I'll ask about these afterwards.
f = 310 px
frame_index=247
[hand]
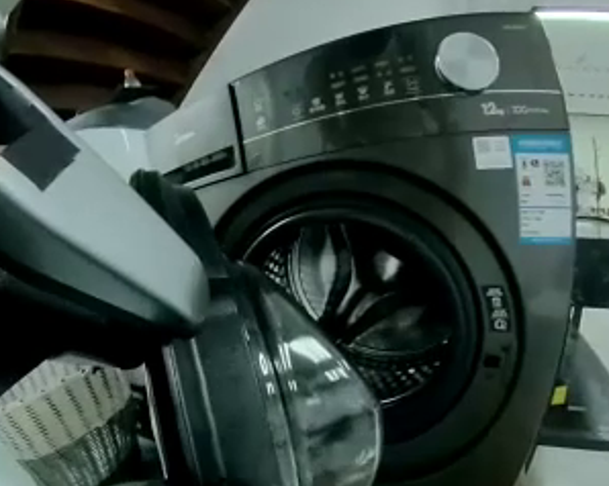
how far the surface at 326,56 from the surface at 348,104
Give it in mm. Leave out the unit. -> 68
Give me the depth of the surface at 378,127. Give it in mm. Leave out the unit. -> 371
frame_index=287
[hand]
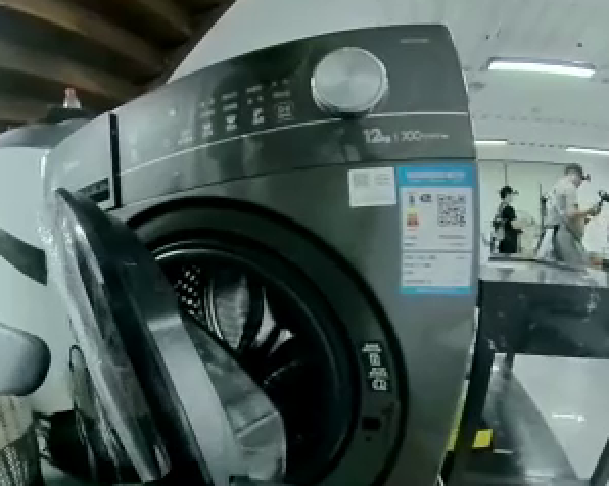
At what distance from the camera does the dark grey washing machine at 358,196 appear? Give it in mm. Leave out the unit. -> 293
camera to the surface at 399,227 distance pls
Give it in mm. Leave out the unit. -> 286
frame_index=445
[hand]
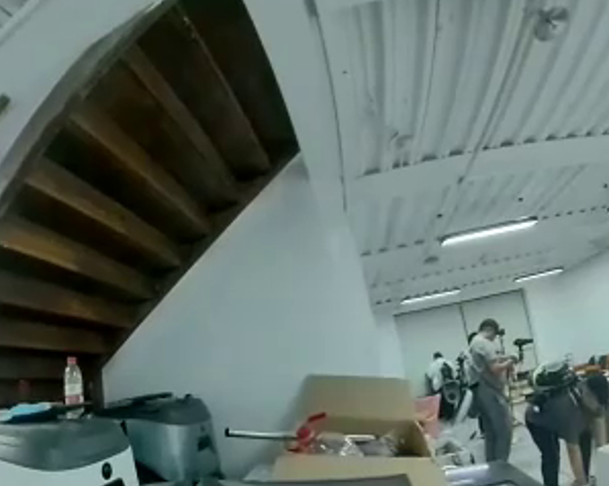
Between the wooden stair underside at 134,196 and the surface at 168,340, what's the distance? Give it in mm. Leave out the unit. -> 941
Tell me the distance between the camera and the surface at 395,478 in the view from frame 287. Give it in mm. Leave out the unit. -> 288
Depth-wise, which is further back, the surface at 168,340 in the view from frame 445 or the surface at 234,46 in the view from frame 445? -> surface at 168,340 in the view from frame 445
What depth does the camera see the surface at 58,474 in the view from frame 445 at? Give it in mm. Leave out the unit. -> 435
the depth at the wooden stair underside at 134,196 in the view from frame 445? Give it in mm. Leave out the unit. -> 1360
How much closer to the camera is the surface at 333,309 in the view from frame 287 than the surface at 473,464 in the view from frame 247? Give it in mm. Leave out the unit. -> 68
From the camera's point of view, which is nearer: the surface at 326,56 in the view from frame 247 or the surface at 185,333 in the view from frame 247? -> surface at 185,333 in the view from frame 247
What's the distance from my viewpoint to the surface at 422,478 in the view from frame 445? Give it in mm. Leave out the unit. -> 752
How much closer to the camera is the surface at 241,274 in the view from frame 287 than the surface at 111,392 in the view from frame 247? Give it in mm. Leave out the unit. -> 186
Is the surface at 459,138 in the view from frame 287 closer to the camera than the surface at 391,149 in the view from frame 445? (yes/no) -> yes
